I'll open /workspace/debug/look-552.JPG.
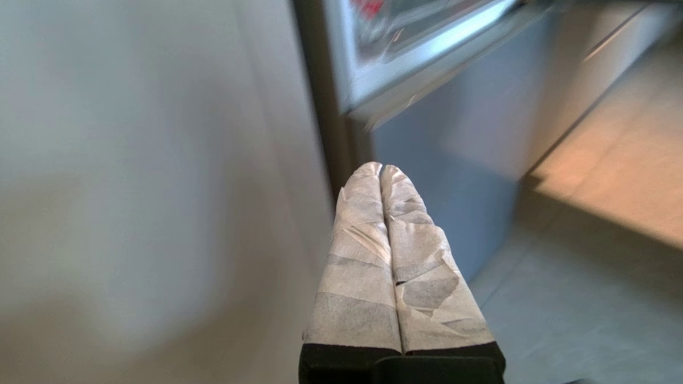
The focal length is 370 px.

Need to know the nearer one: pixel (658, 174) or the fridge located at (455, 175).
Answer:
The fridge located at (455, 175)
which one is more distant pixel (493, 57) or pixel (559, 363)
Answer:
Pixel (559, 363)
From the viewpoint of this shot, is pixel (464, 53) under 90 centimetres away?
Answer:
Yes
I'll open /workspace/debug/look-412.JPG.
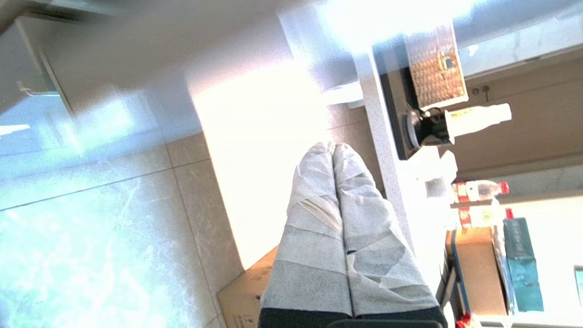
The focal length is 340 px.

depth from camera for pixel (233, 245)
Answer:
141.6 centimetres
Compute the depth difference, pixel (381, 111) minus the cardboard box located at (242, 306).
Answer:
-65.1 centimetres
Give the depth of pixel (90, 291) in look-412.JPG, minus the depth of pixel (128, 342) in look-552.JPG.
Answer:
51.1 centimetres
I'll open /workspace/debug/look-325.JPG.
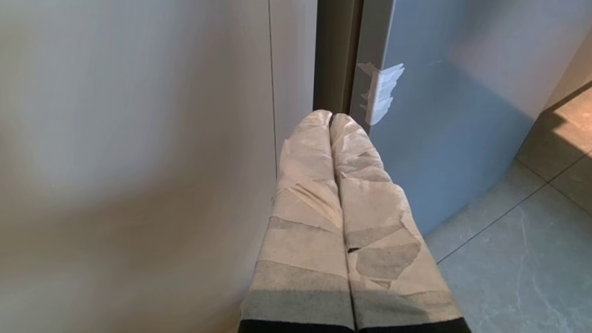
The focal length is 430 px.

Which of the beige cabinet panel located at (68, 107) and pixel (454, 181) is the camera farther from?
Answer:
Pixel (454, 181)
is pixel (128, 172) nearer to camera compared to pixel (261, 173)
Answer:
Yes
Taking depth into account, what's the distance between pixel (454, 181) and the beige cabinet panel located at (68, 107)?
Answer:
78.7 centimetres
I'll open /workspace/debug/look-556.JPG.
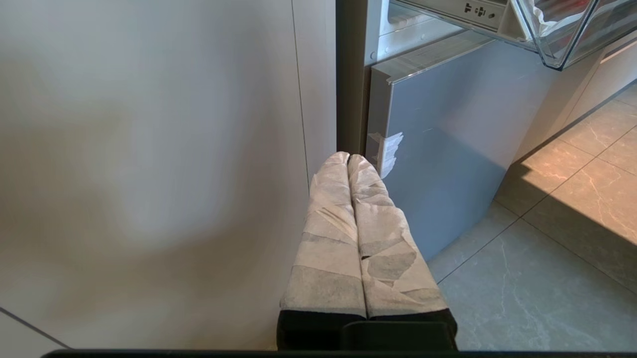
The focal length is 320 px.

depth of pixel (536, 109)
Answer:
84.3 centimetres
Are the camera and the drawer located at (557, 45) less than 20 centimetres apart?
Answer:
No
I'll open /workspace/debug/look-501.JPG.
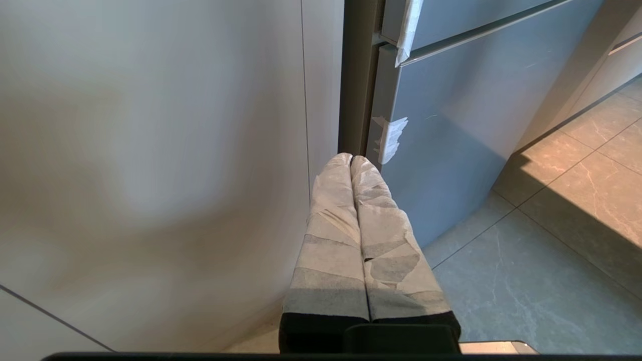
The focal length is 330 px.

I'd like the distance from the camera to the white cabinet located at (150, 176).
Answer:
39.5 centimetres
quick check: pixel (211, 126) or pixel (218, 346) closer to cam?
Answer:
Pixel (211, 126)
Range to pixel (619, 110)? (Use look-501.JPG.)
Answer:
157.0 centimetres
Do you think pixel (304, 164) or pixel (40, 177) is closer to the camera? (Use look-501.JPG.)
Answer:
Pixel (40, 177)
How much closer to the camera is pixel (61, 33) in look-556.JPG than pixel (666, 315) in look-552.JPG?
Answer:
72.5 centimetres
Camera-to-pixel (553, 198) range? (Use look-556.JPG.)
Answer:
124.9 centimetres
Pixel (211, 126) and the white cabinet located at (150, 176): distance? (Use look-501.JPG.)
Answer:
9.5 centimetres
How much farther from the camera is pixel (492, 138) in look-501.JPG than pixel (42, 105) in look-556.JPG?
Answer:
51.7 centimetres
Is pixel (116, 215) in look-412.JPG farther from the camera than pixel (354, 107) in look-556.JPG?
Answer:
Yes
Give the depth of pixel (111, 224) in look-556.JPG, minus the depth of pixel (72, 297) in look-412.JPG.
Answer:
-52.1 centimetres
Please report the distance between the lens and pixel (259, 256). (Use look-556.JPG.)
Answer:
61.8 centimetres
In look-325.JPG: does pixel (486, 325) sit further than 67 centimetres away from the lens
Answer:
Yes
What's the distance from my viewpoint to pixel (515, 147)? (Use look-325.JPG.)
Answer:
106.2 centimetres
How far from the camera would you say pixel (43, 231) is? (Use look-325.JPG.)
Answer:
44.4 centimetres
